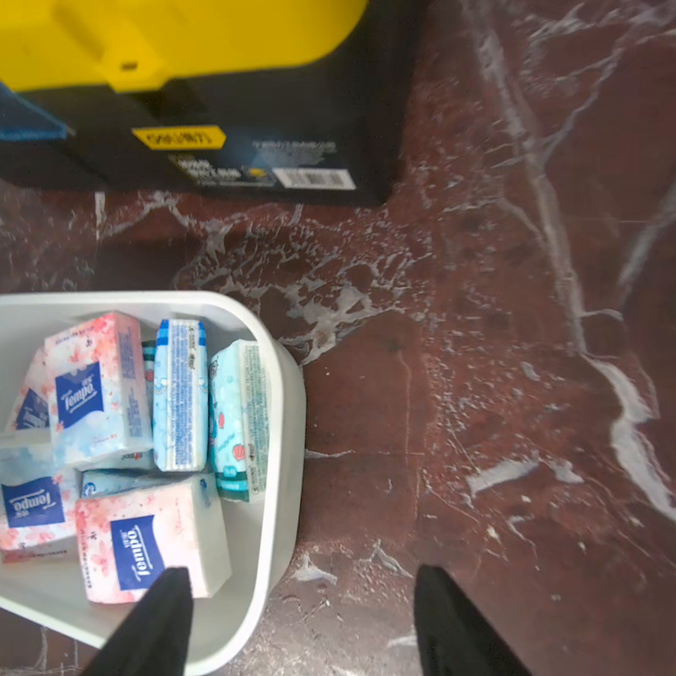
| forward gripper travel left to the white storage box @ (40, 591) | 0.085 m |
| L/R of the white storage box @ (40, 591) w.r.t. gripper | Left |
